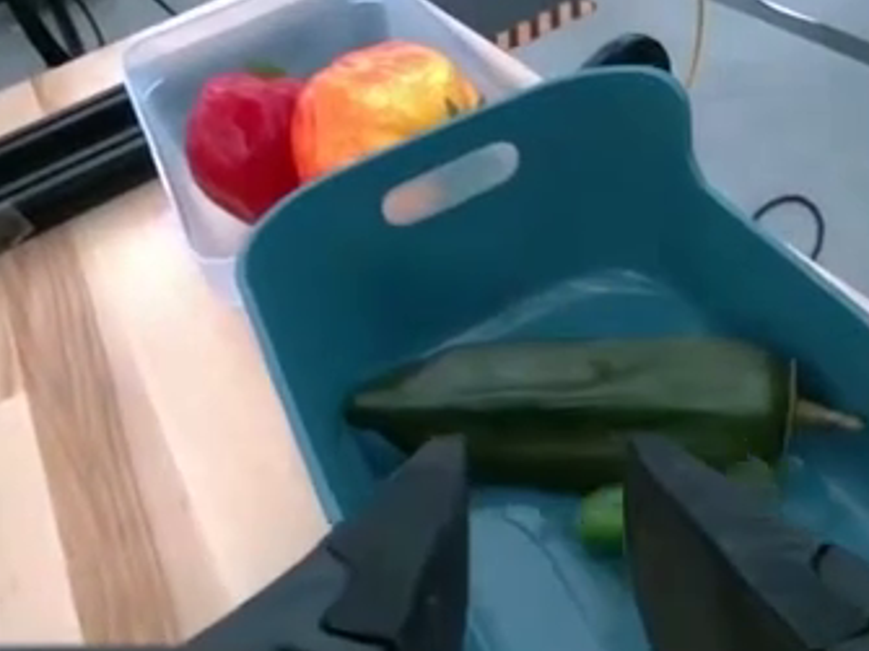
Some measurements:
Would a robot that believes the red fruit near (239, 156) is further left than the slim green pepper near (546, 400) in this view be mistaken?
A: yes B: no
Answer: B
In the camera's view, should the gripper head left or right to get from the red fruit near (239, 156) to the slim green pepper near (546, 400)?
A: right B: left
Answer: A
